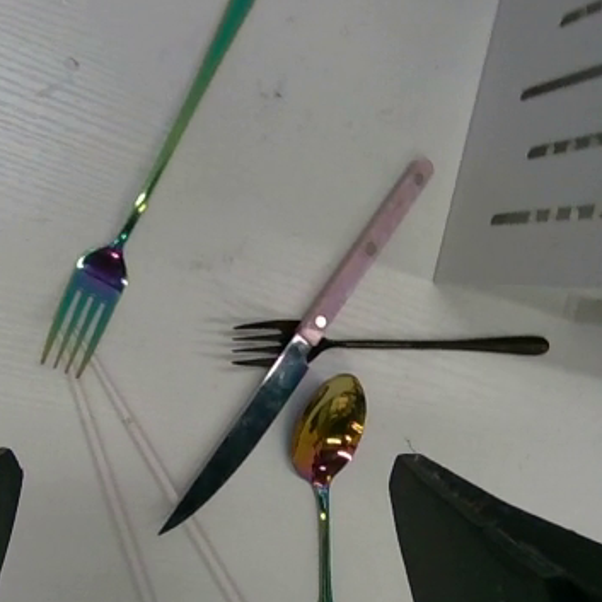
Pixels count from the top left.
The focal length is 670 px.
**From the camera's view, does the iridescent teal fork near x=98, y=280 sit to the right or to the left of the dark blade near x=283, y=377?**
left

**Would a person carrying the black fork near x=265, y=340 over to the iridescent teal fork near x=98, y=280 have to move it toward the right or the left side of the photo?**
left

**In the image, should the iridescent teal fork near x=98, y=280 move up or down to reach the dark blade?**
down

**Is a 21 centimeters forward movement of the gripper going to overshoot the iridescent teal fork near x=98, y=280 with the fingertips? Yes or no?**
yes

